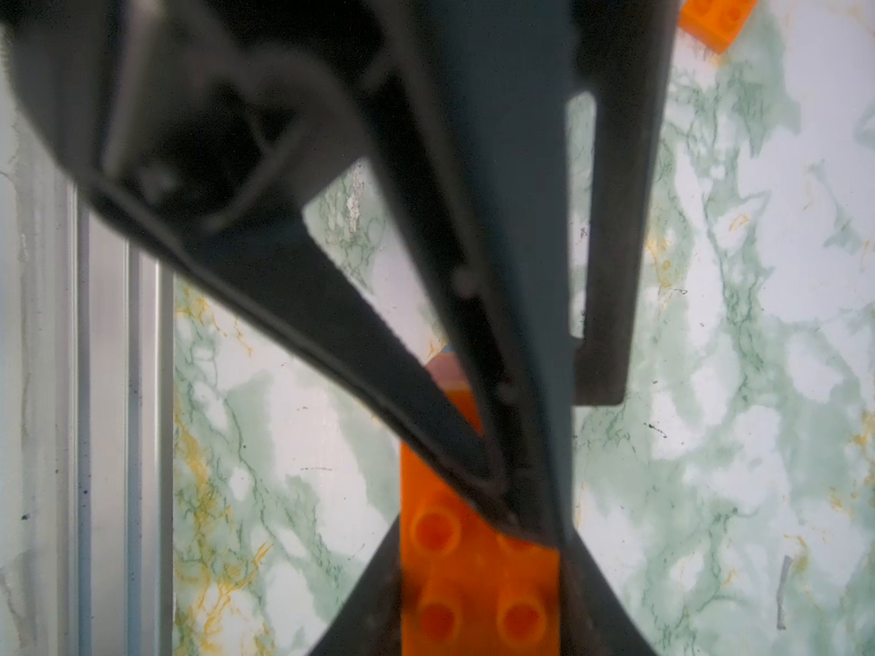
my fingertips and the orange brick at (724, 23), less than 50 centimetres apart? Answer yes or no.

yes

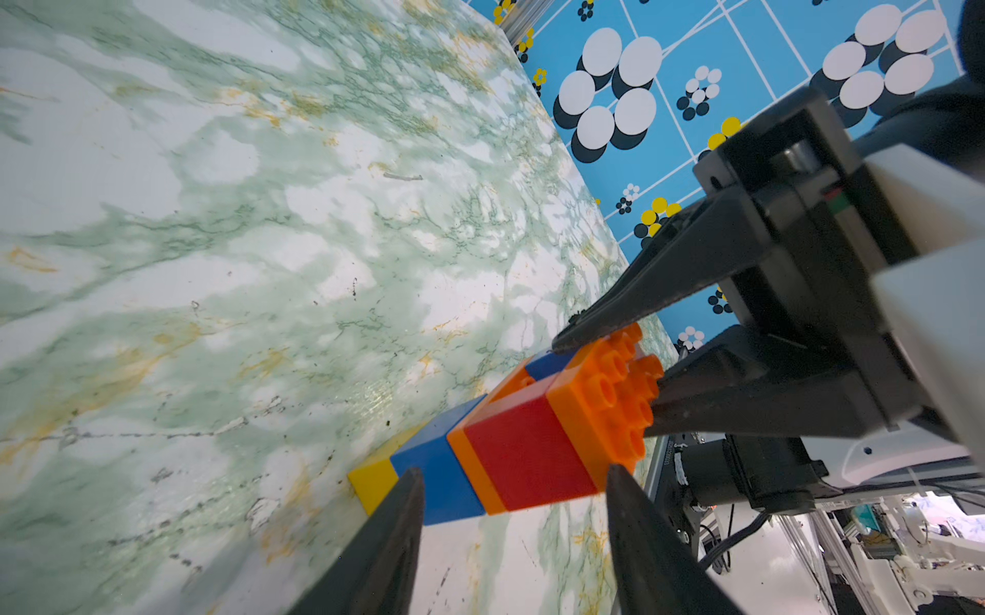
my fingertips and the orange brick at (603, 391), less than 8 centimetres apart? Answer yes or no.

yes

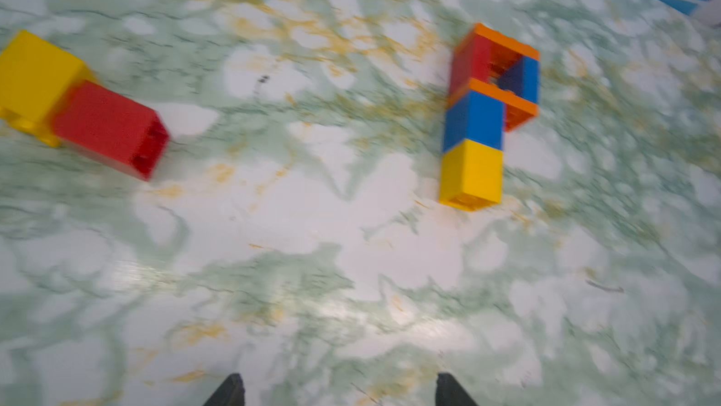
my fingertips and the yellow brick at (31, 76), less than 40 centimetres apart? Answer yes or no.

yes

